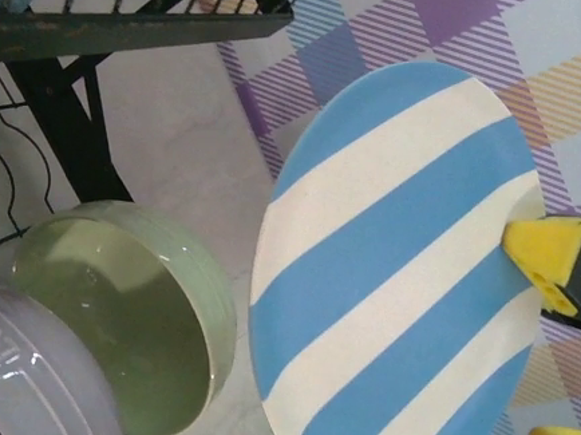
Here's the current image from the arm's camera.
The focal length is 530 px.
point 56,271 observed depth - 339 millimetres
point 70,244 distance from point 228,218 - 306 millimetres
measured depth of point 70,244 - 335 millimetres
depth at point 334,74 - 789 millimetres
point 158,345 z-depth - 353 millimetres
point 228,218 camera depth - 633 millimetres
